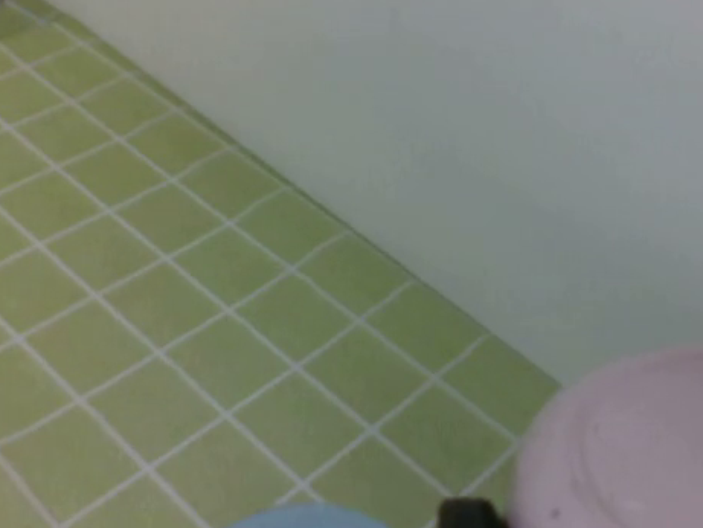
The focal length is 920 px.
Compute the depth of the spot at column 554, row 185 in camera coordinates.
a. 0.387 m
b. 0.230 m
a.
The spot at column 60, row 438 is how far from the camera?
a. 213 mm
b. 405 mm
b.
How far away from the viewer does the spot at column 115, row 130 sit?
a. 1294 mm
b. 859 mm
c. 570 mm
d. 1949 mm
c.
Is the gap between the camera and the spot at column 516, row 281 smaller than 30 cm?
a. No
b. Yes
a.
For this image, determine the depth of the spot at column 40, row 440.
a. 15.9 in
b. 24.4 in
a.
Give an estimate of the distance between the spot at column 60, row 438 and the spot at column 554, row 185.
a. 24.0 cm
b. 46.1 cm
a.
